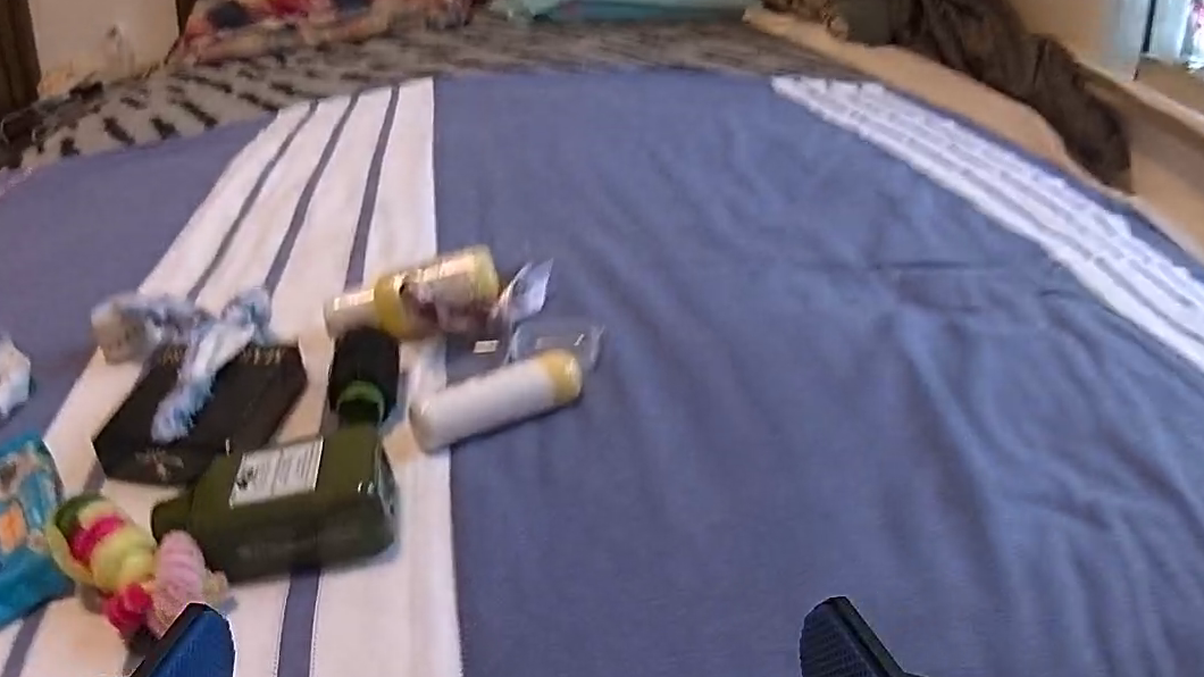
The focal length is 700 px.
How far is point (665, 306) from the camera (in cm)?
32.2
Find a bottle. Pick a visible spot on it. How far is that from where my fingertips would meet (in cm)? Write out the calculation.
Where the fingertips would meet: at (517, 611), depth ~ 12.9 cm
Bottle: at (441, 297), depth ~ 30.3 cm
Ahead = object depth - fingertip depth = 30.3 - 12.9 = 17.4 cm
Right of the fingertips ~ -3.2 cm
Down from the fingertips ~ -9.0 cm
Distance = sqrt(ahead**2 + right**2 + down**2) = sqrt(17.4**2 + (-3.2)**2 + (-9.0)**2) = 19.8 cm
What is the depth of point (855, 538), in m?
0.200
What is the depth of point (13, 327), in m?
0.378
